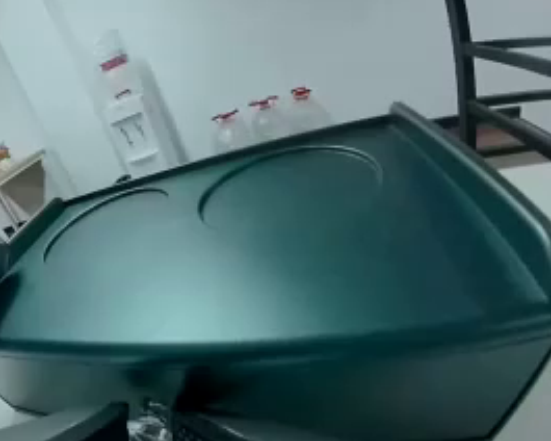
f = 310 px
### What distance separates the spot at 169,154 from the camera in m? Roughly is fine. Digits only.
2.1

### Estimate depth: the spot at 240,65. Report lengths in m. Roughly is fine. Digits only.
2.1

### What depth would a depth sensor at the camera report for the spot at 250,36 in m? Roughly is fine. Digits only.
2.0

### distance from camera to the spot at 360,5 in m? Roughly is fine. Digits only.
1.9

